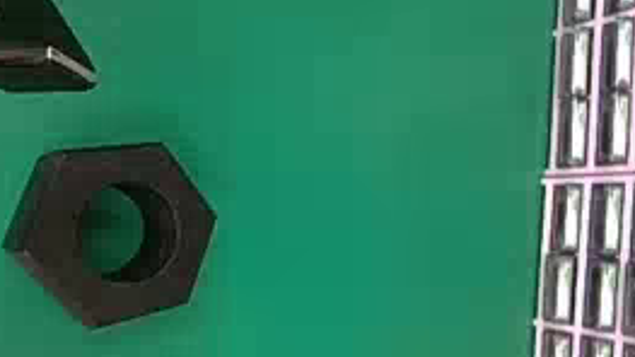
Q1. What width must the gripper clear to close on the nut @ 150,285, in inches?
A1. Looks like 4 inches.

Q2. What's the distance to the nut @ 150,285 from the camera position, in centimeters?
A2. The nut @ 150,285 sits about 26 centimeters away.

